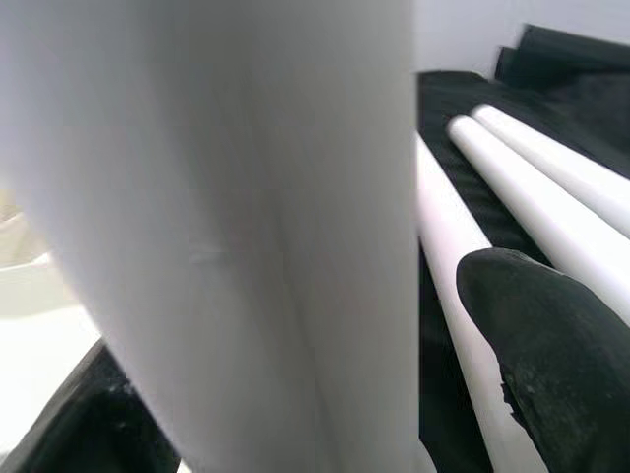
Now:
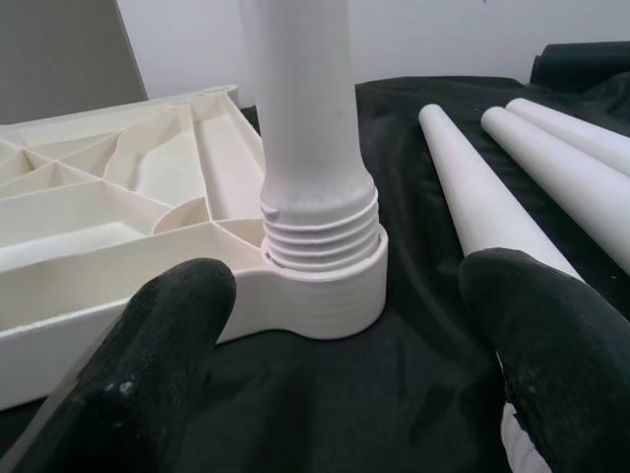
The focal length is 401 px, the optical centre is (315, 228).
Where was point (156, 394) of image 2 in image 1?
on the gripper
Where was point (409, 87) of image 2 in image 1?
hidden
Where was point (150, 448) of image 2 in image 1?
on the gripper
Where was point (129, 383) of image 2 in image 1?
on the gripper
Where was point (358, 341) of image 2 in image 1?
out of view
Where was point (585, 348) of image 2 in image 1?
on the gripper
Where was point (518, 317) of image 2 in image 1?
on the gripper
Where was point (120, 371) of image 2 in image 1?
on the gripper
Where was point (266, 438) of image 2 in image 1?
out of view
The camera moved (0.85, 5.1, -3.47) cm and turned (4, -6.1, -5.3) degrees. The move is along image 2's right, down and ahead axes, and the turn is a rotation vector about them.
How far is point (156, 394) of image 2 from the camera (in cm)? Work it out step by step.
Match in image 1: it moves with the camera, so can't triangulate
Depth ≈ 6.1 cm
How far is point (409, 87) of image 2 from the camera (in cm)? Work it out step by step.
Match in image 1: hidden, so can't triangulate
Depth ≈ 44.7 cm
